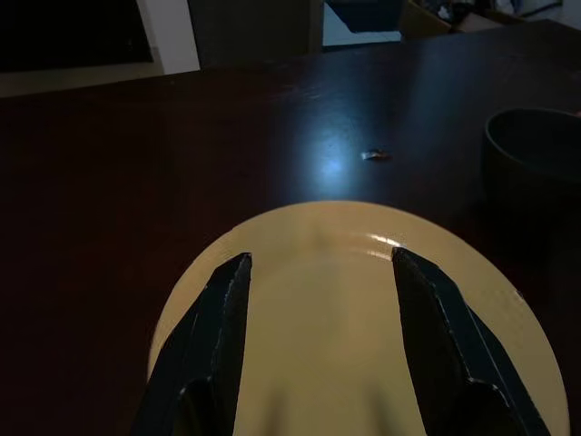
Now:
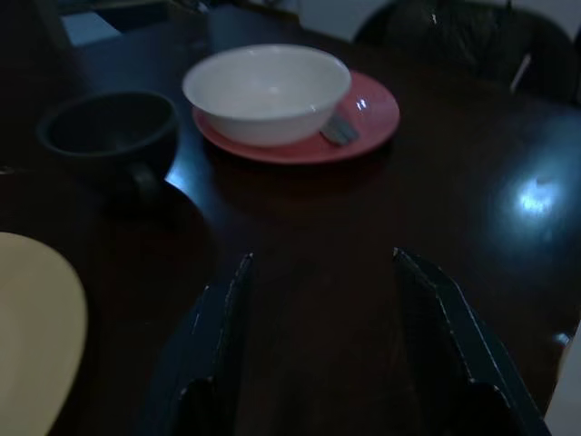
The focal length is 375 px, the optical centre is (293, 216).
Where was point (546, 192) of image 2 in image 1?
out of view
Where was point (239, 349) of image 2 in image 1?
on the gripper
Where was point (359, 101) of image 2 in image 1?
out of view
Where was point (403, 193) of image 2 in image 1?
out of view
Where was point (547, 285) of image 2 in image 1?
out of view
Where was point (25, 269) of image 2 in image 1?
hidden
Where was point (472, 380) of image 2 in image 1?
on the gripper
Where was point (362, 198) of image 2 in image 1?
out of view
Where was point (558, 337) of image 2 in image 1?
out of view
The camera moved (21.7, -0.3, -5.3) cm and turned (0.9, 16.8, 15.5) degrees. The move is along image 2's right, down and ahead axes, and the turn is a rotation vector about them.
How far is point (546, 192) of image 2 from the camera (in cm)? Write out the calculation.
Same point in image 1: out of view, so can't triangulate
Depth ≈ 34.5 cm
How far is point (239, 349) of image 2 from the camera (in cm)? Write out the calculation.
Same point in image 1: it moves with the camera, so can't triangulate
Depth ≈ 8.5 cm
